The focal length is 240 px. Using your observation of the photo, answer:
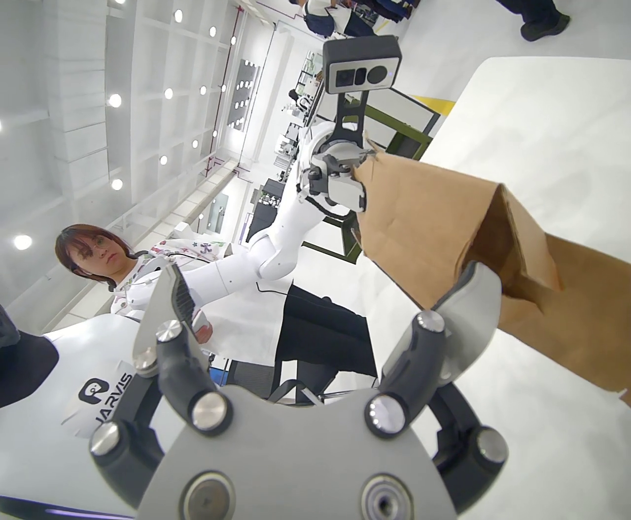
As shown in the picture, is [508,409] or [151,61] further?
[151,61]

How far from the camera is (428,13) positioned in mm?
2000

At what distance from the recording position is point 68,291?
4.037 metres

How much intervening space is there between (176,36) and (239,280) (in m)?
6.244

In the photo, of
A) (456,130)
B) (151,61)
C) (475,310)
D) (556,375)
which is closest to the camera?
(475,310)

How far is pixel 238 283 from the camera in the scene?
0.534 metres

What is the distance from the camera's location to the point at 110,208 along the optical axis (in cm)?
471.1

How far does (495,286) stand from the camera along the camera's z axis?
0.260 ft

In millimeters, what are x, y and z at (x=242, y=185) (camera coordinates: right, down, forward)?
(-1859, -1720, 6322)

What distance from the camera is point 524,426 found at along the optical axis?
22.0 centimetres

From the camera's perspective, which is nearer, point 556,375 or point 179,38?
point 556,375

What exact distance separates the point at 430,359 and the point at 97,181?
604.7cm

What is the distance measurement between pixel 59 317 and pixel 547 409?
620.3 centimetres

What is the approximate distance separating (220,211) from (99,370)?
21.200 ft

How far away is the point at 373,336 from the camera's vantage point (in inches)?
21.33

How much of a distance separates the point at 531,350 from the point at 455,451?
27.7 centimetres

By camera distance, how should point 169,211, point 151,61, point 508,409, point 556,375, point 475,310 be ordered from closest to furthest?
point 475,310
point 556,375
point 508,409
point 151,61
point 169,211

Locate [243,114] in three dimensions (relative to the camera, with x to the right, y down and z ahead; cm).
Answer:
(-181.7, -362.1, 618.4)

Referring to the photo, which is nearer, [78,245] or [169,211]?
[78,245]

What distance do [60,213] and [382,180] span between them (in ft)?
19.054

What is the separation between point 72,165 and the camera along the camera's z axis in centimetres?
376.2

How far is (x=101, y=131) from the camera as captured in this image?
3.999m

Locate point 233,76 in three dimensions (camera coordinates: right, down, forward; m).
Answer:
(-1.990, -4.470, 5.858)
